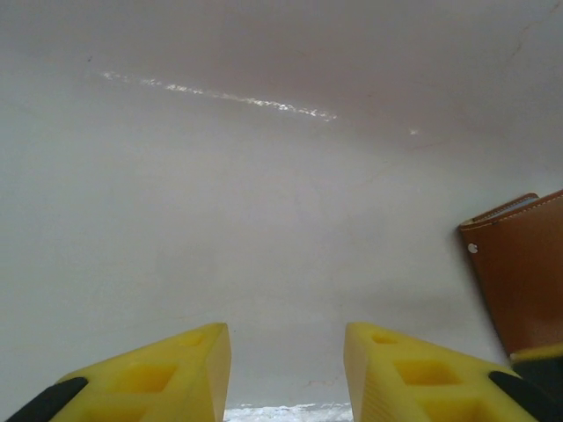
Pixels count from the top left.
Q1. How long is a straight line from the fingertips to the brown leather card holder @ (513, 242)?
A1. 178 mm

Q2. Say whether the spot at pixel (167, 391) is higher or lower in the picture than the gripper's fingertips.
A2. lower

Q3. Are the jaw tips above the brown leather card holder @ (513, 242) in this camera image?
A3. no

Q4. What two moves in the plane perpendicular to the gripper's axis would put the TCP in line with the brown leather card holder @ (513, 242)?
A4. 136 mm to the right, 34 mm down

